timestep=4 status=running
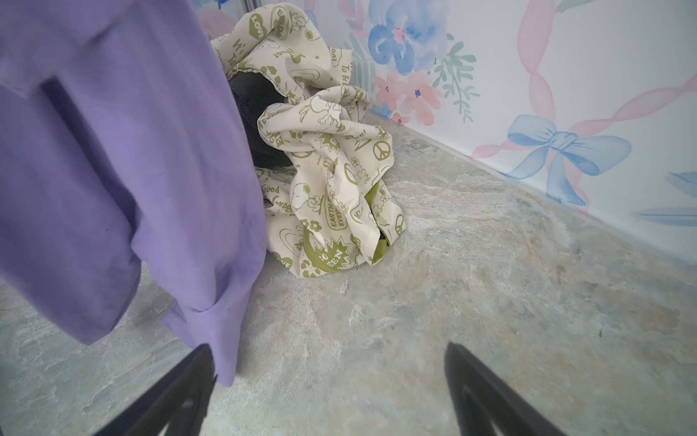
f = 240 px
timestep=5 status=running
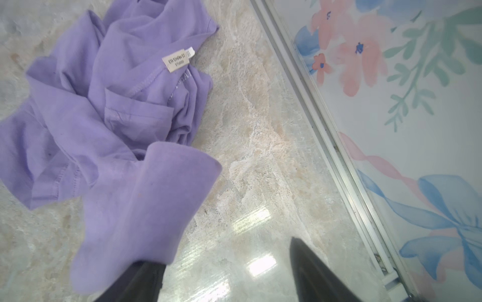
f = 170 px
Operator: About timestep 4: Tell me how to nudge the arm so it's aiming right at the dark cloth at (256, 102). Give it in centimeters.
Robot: Left: 9.7 centimetres, then up: 6.9 centimetres
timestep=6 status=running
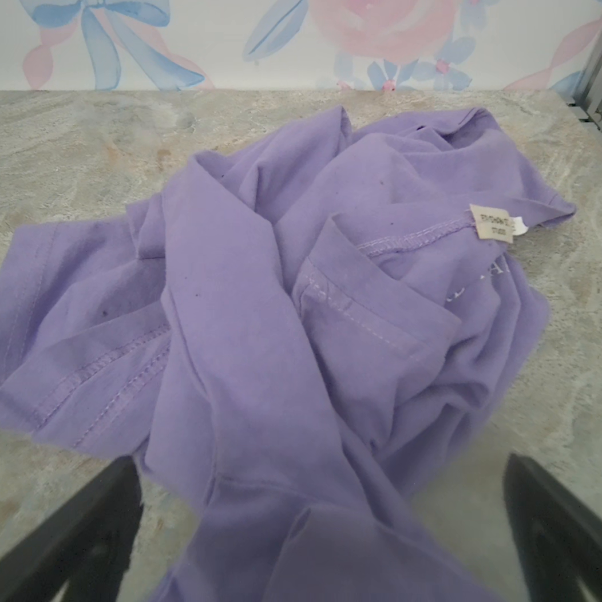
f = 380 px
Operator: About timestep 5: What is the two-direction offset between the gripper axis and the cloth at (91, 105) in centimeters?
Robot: Left: 14.9 centimetres, then up: 4.6 centimetres
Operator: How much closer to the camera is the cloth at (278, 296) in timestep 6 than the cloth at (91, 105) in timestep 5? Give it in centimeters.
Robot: 3.9 centimetres
